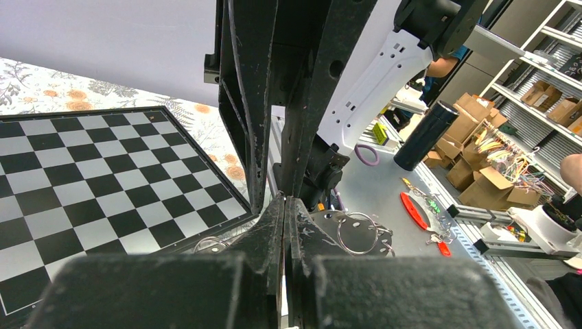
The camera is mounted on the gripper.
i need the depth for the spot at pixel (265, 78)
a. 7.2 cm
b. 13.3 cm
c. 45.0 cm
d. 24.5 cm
b. 13.3 cm
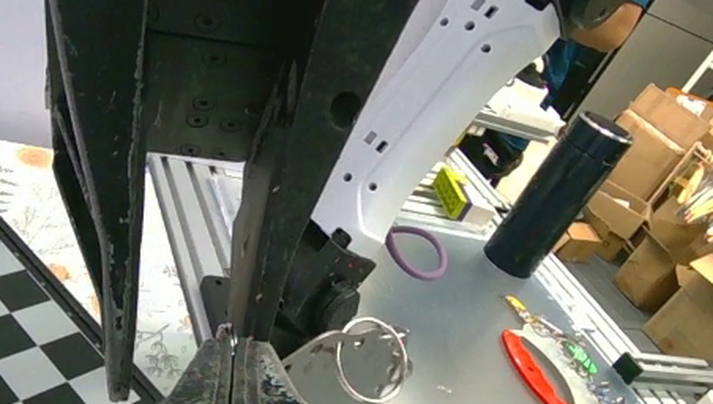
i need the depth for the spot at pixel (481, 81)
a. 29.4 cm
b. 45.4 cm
b. 45.4 cm
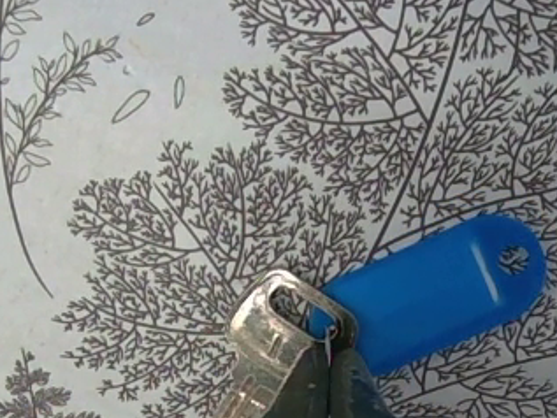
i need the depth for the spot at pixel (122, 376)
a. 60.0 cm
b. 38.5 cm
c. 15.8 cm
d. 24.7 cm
c. 15.8 cm
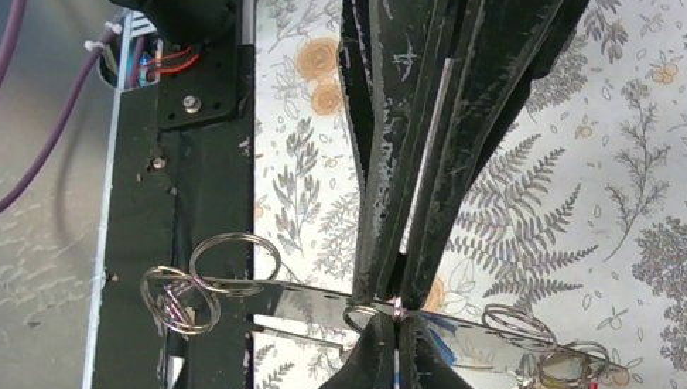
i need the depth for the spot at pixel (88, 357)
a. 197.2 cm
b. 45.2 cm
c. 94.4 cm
b. 45.2 cm
